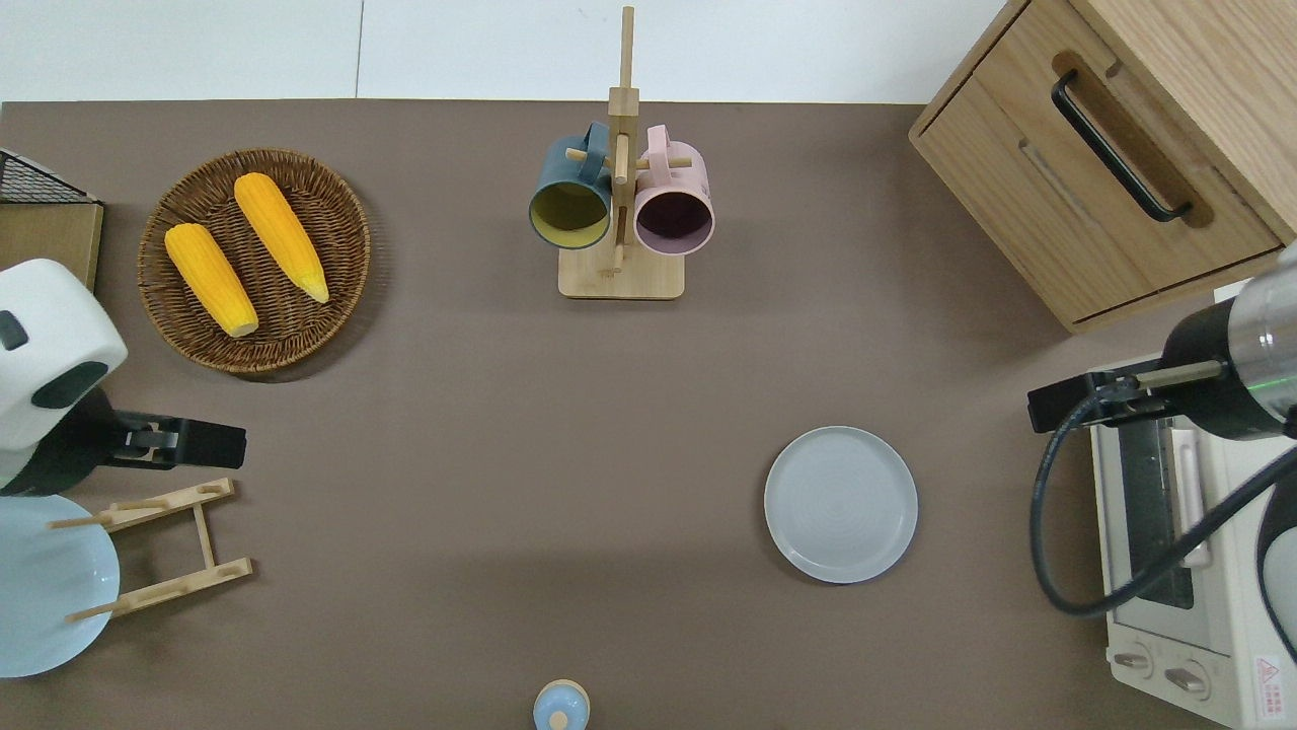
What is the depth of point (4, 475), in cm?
33.6
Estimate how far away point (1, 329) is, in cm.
32.4
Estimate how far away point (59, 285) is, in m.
0.34
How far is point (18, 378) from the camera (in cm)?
32.0
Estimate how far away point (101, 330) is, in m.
0.34
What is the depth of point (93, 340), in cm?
33.4
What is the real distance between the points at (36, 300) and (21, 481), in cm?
9.8
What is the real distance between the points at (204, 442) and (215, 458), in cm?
1.3
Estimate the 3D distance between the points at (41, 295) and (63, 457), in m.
0.09
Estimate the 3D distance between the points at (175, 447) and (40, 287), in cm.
11.6
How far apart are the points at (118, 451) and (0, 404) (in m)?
0.10
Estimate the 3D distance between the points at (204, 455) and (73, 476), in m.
0.06
